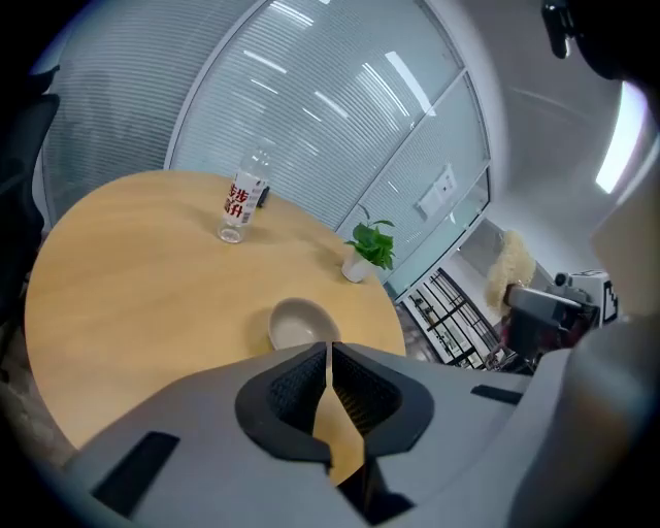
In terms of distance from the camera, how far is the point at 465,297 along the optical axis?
2.004 m

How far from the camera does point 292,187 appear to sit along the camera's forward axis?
80.9 centimetres

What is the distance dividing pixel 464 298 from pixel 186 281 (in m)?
3.056

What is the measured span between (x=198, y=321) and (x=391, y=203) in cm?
129.6

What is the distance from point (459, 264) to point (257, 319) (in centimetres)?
447.9

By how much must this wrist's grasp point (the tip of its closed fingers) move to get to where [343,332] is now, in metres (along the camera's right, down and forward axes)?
(0.023, 0.094, 0.212)

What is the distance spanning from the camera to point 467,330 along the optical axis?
1.895 metres

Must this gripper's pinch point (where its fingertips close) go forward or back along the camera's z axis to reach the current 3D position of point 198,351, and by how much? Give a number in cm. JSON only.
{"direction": "forward", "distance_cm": 3.5}

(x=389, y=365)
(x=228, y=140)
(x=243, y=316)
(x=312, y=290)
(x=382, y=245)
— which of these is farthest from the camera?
(x=228, y=140)

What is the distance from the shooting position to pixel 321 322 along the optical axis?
26.3 centimetres

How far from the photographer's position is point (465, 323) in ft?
6.373

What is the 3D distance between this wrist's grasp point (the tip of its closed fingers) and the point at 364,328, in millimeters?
294

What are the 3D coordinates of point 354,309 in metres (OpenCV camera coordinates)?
(0.066, 0.121, 0.408)

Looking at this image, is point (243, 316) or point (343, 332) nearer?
point (243, 316)

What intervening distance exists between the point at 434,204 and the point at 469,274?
294.6 centimetres

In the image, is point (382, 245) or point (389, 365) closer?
point (389, 365)

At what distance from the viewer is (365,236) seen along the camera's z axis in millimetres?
504

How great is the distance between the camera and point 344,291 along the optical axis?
0.448 metres

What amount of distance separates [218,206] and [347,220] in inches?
33.48

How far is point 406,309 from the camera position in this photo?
253.1 cm

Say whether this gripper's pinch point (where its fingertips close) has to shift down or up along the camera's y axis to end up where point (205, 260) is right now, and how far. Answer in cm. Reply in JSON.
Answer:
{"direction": "up", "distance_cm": 6.2}

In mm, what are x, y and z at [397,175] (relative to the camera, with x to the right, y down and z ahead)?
(489, -646, 980)

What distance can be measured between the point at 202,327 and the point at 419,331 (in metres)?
2.955

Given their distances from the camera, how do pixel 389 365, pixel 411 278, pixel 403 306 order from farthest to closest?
pixel 403 306 > pixel 411 278 > pixel 389 365

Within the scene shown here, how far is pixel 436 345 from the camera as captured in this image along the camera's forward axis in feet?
6.946

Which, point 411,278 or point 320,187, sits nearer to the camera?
point 320,187

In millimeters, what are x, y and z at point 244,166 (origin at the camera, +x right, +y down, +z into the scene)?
(-160, -186, 243)
